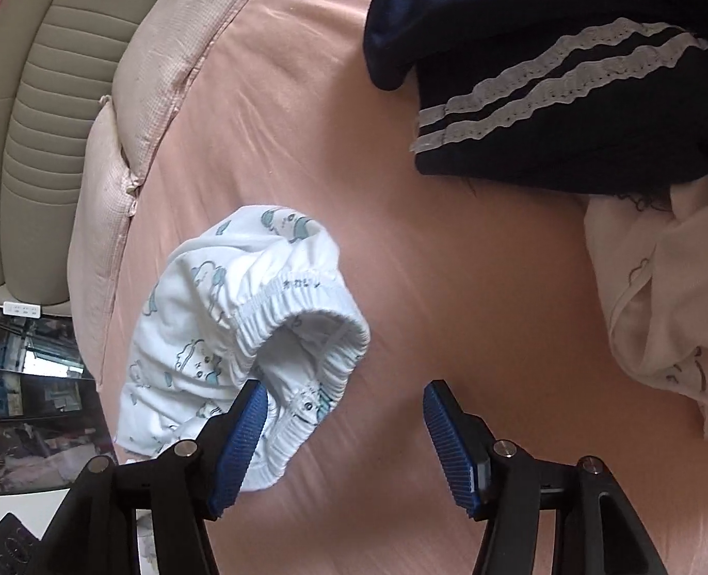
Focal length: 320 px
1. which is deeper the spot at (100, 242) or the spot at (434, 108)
The spot at (100, 242).
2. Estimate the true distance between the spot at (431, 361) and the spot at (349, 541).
13.8 cm.
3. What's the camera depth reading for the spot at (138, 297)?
39.4 cm.
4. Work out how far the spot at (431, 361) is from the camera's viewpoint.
13.1 cm.
